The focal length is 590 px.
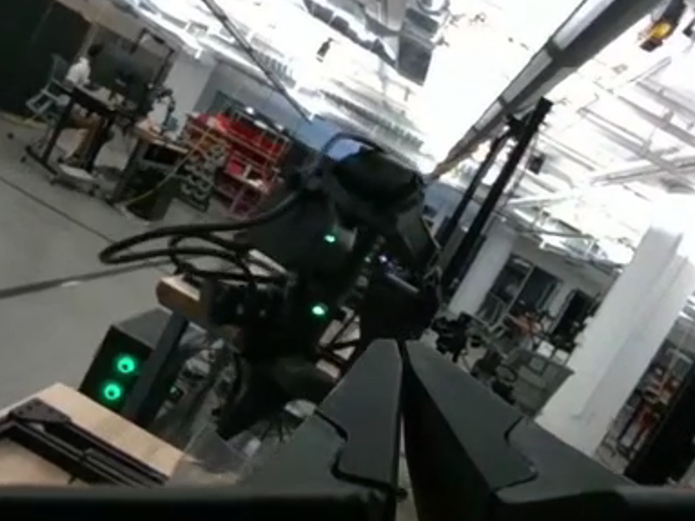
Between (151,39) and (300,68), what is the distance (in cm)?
142.4

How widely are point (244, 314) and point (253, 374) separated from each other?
5.1cm

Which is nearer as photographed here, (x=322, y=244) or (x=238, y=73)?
(x=322, y=244)

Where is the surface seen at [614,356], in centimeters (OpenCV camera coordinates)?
(185.4, 66.8, 403.1)

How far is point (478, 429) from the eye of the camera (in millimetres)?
69

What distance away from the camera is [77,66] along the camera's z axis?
5.469m

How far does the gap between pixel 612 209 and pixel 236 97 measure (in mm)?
3536

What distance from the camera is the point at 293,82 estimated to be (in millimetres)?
5470

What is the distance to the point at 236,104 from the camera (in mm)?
5600

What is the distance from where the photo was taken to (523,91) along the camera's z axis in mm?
3235

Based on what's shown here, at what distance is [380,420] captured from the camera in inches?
2.81

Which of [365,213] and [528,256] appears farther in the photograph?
[528,256]

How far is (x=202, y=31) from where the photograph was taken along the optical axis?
5.518 meters

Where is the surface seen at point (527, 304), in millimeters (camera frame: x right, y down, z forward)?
(1546, 375, 5023)

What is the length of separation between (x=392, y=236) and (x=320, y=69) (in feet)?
17.204

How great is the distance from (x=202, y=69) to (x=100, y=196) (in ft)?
5.319

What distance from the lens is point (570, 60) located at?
261.6 cm

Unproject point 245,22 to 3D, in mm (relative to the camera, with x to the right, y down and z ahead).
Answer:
(-939, -2202, 5471)

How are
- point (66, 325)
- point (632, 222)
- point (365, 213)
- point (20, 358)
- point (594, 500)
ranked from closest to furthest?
point (594, 500), point (365, 213), point (20, 358), point (66, 325), point (632, 222)

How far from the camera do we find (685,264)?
403.0cm

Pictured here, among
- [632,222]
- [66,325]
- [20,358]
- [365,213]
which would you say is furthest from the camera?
[632,222]

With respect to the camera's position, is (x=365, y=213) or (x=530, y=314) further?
(x=530, y=314)

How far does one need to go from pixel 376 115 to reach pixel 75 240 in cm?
275.3
